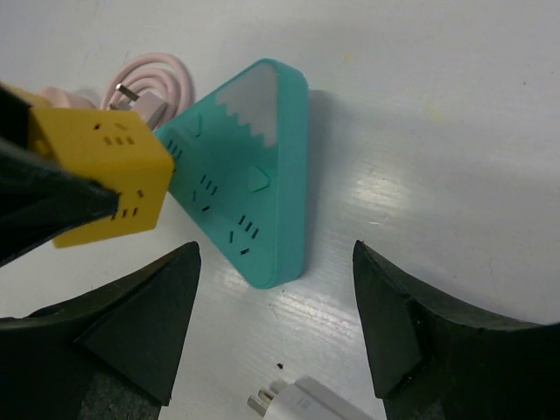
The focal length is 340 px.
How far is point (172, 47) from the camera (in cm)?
30.0
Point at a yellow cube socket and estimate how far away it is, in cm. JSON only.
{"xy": [109, 148], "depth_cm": 18.6}
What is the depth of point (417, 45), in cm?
20.6
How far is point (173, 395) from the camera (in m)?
0.261
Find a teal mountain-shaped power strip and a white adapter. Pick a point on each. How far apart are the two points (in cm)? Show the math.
Teal mountain-shaped power strip: at (238, 144), depth ≈ 20.7 cm
White adapter: at (302, 400), depth ≈ 20.2 cm
Gap across the image ≈ 15.7 cm
Depth gap = 20.7 - 20.2 = 0.5 cm
Distance = √(gap across the image² + depth gap²) = √(15.7² + 0.5²) = 15.7 cm
